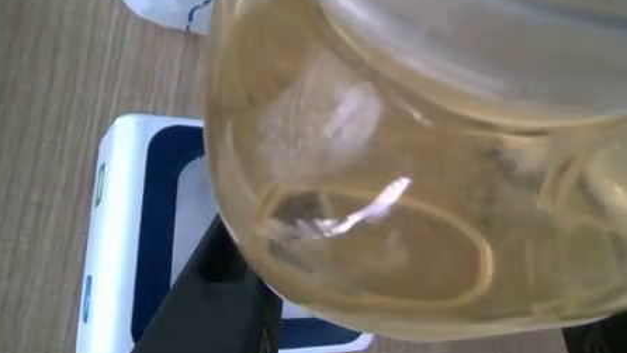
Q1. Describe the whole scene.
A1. A clear, rounded container with a yellowish tint is very close to the camera and fills much of the view. Behind it, a white and dark blue object with rounded corners lies on a brown wood-grain surface, and part of another white object shows at the top. Black parts, likely the gripper's fingers, reach in near the bottom.

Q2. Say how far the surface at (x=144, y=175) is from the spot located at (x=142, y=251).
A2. 2.8 centimetres

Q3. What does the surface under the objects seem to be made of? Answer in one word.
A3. Wood

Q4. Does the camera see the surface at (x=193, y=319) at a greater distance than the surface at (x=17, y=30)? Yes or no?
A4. no

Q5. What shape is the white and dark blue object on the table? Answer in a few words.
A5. Rectangular with rounded corners

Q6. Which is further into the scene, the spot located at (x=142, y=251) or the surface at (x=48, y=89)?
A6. the surface at (x=48, y=89)

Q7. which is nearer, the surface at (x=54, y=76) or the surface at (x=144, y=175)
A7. the surface at (x=144, y=175)

